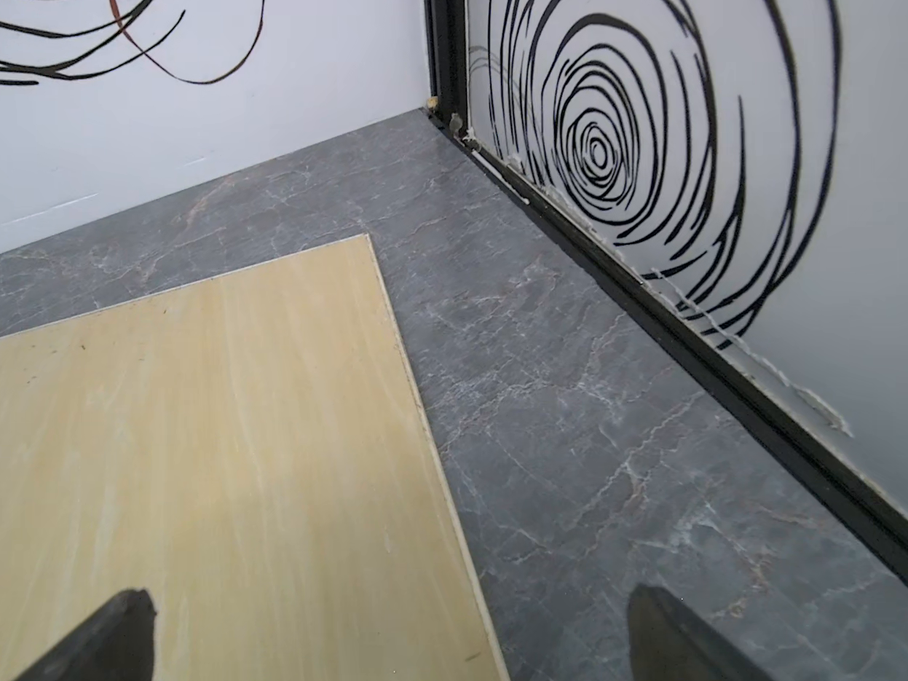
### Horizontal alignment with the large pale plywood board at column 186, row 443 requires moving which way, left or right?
Left

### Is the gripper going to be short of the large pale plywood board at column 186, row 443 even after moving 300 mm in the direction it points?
No

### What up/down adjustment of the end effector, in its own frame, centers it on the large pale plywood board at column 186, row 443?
75 mm down

